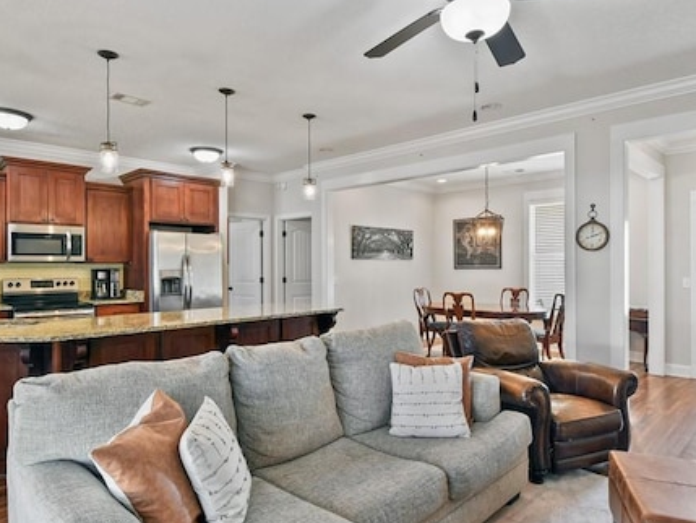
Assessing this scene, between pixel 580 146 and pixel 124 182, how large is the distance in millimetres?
5082

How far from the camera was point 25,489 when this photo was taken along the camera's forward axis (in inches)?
61.4

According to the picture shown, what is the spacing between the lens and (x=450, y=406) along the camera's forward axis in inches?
102

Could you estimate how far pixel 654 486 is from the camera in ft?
7.26

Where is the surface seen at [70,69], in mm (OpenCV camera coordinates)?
(-1948, -1347, 3352)

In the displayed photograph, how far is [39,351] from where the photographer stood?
2.96m

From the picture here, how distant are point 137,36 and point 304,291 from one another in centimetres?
536

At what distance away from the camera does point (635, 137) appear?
13.5 ft

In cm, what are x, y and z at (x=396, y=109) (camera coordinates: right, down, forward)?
(43, -136, 447)

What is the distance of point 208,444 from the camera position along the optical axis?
168 centimetres

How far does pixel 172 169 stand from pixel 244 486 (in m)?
5.81

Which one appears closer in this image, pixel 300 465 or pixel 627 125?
pixel 300 465

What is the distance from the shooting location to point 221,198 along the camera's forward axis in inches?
262

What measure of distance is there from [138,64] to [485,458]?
321cm

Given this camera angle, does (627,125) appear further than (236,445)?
Yes

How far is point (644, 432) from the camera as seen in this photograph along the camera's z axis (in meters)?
3.98

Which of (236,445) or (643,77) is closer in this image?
(236,445)

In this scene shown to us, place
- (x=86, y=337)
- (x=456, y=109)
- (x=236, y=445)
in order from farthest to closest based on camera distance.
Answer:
(x=456, y=109) > (x=86, y=337) > (x=236, y=445)

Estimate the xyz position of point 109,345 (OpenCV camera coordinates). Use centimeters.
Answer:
(-157, 55, 322)

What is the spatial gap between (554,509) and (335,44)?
2.93 metres

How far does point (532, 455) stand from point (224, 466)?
80.4 inches

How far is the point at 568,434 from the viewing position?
3.10 meters

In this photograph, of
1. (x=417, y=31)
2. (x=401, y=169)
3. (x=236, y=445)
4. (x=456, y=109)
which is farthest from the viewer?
(x=401, y=169)
